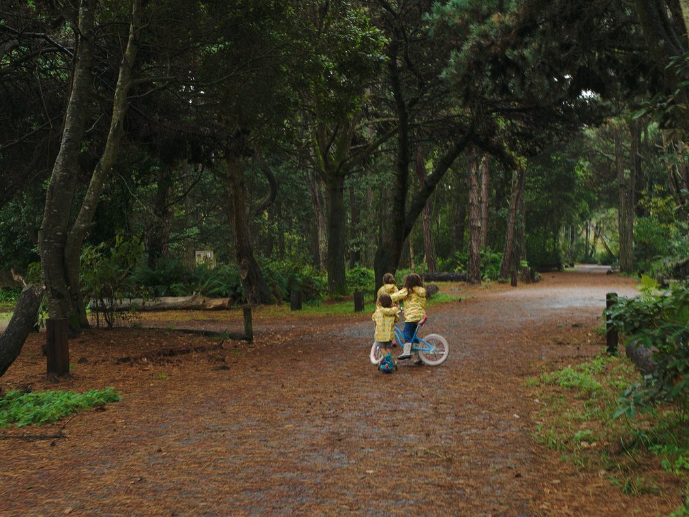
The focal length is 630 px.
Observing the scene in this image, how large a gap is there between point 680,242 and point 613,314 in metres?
1.65

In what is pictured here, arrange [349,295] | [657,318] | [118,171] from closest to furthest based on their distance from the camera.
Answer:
[657,318] → [118,171] → [349,295]

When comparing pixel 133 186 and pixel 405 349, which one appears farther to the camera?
pixel 133 186

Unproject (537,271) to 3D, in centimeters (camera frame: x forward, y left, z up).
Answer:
(4741, -1427, -98)

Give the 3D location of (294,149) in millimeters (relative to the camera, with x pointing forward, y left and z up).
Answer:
(24947, 1997, 4323)

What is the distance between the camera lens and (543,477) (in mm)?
4970

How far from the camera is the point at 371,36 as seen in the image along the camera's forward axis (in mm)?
14955

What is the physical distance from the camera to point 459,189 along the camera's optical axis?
43.5 m

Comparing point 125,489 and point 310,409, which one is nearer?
point 125,489

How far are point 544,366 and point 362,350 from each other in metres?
3.68

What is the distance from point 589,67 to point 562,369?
7.17 m

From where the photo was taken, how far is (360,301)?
20486 millimetres

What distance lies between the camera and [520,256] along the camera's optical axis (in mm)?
42818

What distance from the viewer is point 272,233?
170 feet

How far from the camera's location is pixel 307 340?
14113mm

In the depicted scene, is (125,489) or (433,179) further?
(433,179)

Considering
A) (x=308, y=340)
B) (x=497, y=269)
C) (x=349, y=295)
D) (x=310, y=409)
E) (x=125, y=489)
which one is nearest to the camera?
(x=125, y=489)

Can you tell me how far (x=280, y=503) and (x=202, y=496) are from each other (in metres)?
0.60

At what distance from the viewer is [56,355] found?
29.0 feet

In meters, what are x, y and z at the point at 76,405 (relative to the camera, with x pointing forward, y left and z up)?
(7.39, 3.17, -1.74)

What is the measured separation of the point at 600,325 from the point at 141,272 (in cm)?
1724

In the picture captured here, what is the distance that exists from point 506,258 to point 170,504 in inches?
1314

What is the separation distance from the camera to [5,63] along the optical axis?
15.2 meters
